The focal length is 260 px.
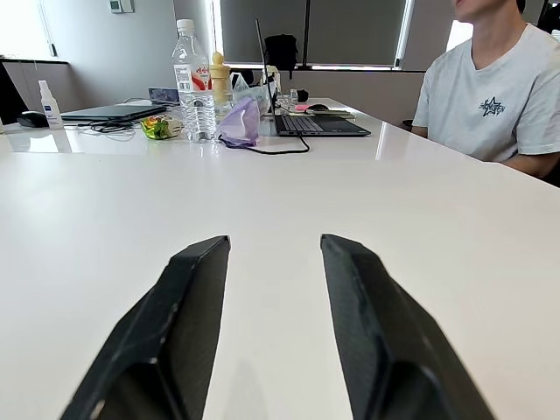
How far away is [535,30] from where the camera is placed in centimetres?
68.0

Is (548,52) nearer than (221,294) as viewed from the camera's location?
No

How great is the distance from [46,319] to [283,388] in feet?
0.505

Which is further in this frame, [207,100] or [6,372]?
[207,100]

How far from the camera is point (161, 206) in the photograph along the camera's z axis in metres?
0.318

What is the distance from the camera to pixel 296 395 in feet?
0.434

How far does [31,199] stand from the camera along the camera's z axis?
0.325 metres

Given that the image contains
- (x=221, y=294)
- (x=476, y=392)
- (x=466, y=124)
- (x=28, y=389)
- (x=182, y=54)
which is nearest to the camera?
(x=476, y=392)

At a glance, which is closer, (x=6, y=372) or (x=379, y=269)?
(x=379, y=269)

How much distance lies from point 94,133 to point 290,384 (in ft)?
2.528

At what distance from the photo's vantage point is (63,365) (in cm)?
14.1

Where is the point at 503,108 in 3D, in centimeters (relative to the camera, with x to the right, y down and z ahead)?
(62.5, -32.5, 73.2)

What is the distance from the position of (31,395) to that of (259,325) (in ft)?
0.389

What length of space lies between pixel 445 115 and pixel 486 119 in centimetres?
11.6

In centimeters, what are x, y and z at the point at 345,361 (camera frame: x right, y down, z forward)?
(1.9, 3.8, 7.4)

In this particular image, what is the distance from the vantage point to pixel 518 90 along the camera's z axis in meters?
0.698

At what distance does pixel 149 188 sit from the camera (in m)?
0.364

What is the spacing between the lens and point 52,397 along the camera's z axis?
12.6cm

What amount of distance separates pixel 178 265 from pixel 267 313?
0.118 m

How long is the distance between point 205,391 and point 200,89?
599 mm

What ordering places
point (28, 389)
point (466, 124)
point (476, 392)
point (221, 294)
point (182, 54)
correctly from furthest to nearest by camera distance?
1. point (466, 124)
2. point (182, 54)
3. point (28, 389)
4. point (221, 294)
5. point (476, 392)

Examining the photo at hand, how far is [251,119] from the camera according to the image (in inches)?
22.44

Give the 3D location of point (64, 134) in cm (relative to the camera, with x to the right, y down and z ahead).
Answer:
(-52.9, -22.7, 65.5)
